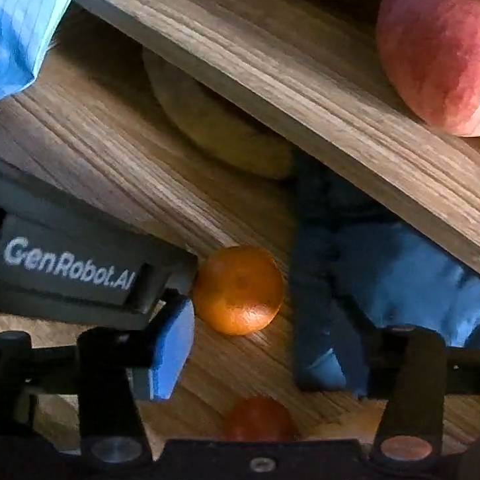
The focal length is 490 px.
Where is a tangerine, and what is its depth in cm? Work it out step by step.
Position in the image: (237, 291)
Edge pixels: (238, 246), (238, 336)
Apparent span = 336 − 246 = 90 px
Real span ≈ 3.2 cm
Depth = focal length × real span / apparent span = 490 × 3.2 / 90 = 17.4 cm
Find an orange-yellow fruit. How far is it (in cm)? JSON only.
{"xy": [350, 427], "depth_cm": 16.1}
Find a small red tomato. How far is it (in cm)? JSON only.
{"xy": [260, 416], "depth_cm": 14.5}
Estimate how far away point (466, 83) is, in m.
0.127
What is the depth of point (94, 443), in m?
0.056
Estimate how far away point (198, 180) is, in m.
0.213
